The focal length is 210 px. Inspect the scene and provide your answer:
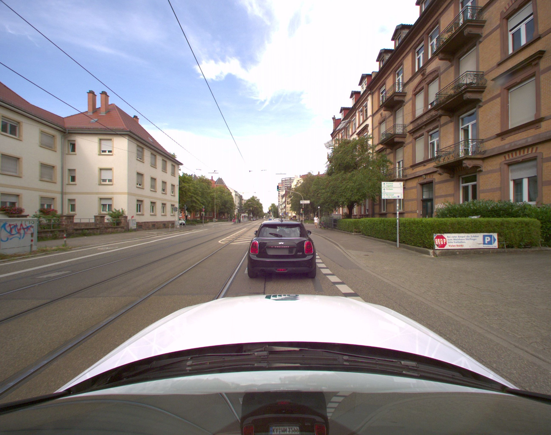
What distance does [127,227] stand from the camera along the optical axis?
21.0 metres

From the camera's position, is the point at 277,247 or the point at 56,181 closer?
the point at 277,247

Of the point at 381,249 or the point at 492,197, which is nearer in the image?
the point at 381,249

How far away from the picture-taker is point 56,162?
65.2 feet

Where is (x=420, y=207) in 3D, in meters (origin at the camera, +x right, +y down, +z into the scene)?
(10.92, -0.64, 15.91)

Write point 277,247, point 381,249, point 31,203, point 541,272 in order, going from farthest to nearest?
point 31,203, point 381,249, point 541,272, point 277,247

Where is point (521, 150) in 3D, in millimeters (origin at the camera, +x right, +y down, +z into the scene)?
(11219, -3002, 9537)

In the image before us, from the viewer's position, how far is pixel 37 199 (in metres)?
18.3

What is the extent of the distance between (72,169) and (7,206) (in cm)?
611

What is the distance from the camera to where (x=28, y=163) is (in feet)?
57.6

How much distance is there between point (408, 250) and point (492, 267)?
2849 mm

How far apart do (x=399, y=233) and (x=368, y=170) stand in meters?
11.7

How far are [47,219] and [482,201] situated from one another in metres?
29.6

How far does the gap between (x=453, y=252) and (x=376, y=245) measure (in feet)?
10.2

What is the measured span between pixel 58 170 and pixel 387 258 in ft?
95.4

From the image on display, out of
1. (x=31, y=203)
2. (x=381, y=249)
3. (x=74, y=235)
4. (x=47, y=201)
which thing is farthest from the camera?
(x=47, y=201)

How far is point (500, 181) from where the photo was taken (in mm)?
10340

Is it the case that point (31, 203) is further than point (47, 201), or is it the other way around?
point (47, 201)

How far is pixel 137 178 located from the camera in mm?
23085

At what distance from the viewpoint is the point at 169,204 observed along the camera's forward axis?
30171mm

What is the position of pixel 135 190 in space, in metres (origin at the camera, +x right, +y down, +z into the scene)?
(-15.67, -2.73, 22.45)

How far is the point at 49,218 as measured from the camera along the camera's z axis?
634 inches

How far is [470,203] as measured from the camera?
1069 cm
